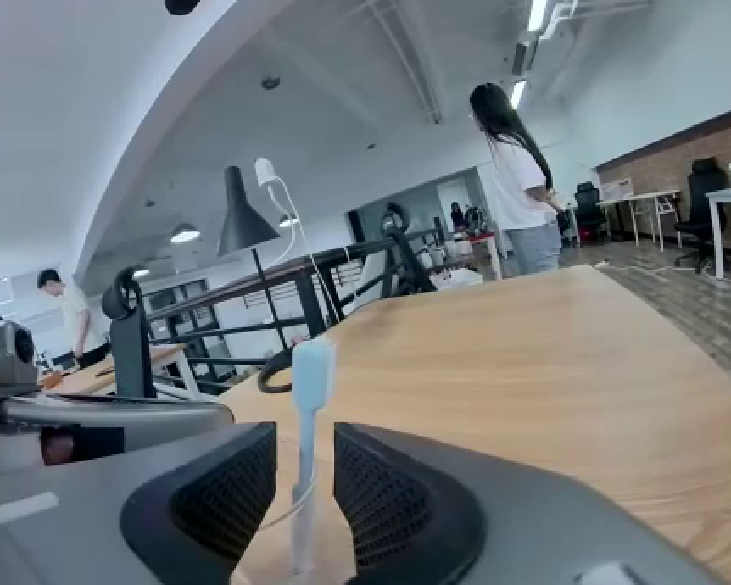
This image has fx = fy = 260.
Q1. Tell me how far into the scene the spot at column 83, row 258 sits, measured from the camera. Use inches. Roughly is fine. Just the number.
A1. 87

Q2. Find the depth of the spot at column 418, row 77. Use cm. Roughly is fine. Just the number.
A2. 324

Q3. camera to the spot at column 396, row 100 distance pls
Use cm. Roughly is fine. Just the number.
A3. 388

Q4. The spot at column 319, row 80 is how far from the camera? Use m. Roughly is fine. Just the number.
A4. 2.77

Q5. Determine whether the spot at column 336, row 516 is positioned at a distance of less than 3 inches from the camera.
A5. no

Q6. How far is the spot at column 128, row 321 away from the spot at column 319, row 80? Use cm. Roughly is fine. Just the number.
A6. 361

